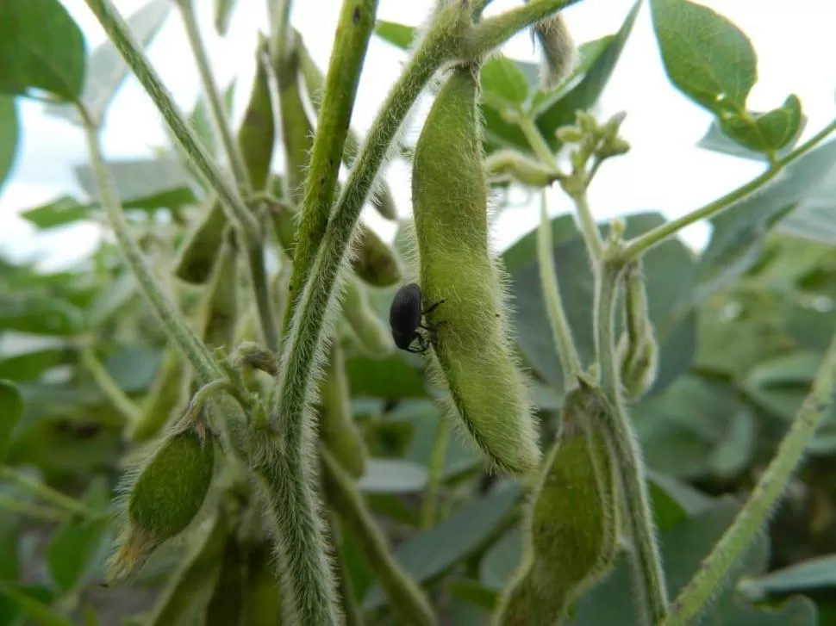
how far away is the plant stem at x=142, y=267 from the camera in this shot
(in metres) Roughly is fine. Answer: It's about 0.13 metres away.
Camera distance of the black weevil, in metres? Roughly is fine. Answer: I'd say 0.12 metres.
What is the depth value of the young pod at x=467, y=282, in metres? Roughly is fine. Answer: Depth: 0.11 metres.
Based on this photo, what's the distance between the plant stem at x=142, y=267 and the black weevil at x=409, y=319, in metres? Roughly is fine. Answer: approx 0.03 metres
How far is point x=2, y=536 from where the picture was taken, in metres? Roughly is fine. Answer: 0.20 metres from the camera.
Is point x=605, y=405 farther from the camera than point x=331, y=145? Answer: yes
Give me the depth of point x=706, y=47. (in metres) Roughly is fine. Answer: 0.12 metres from the camera.
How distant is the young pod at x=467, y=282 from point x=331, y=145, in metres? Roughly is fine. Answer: approx 0.02 metres
